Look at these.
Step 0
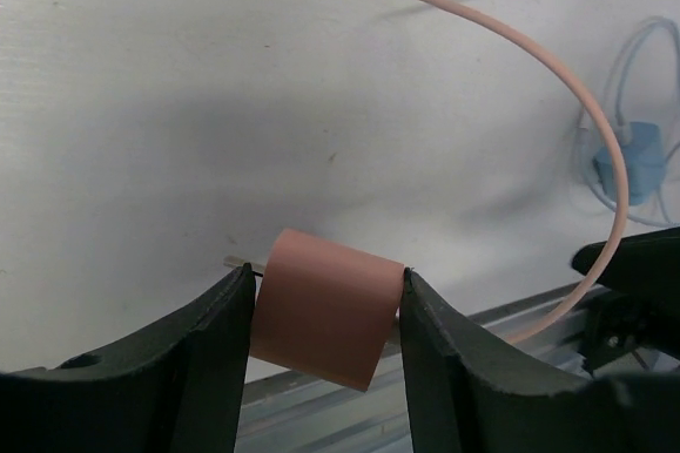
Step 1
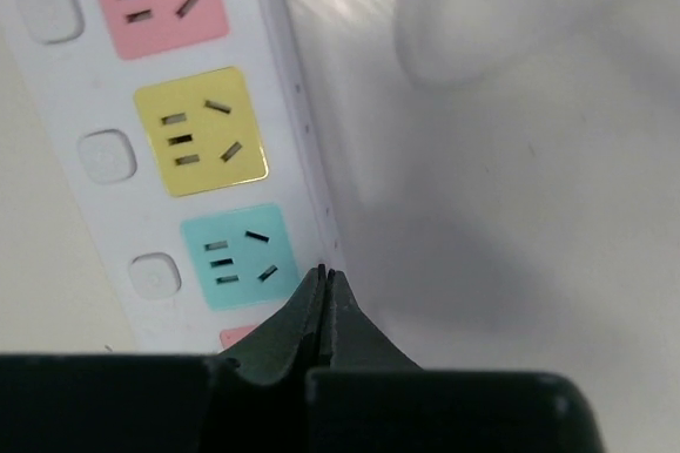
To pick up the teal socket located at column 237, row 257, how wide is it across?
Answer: 0.03 metres
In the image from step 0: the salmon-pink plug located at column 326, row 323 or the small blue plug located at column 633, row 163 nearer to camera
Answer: The salmon-pink plug
